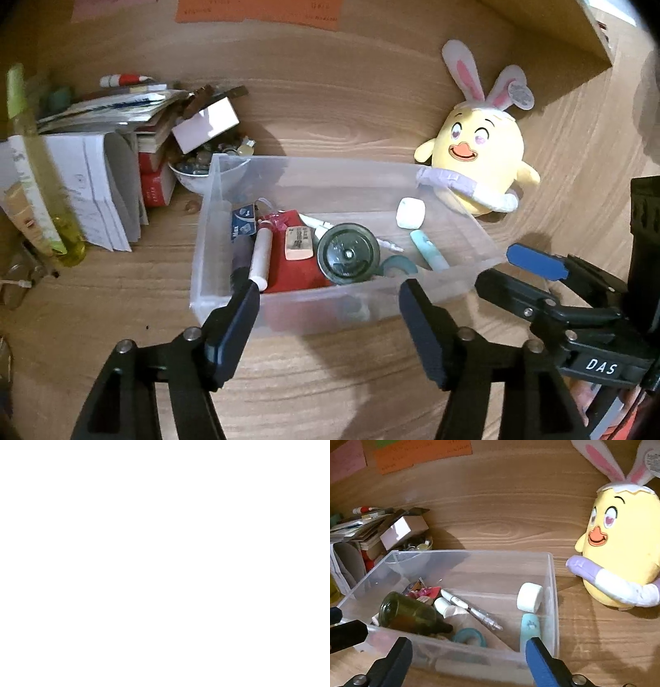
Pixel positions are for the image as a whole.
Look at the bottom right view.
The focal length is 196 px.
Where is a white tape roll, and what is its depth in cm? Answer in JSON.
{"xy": [530, 597], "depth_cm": 24.0}
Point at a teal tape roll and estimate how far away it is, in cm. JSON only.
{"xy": [470, 637], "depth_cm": 21.9}
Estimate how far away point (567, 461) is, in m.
0.233
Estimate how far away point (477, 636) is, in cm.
21.3
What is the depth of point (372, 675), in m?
0.073
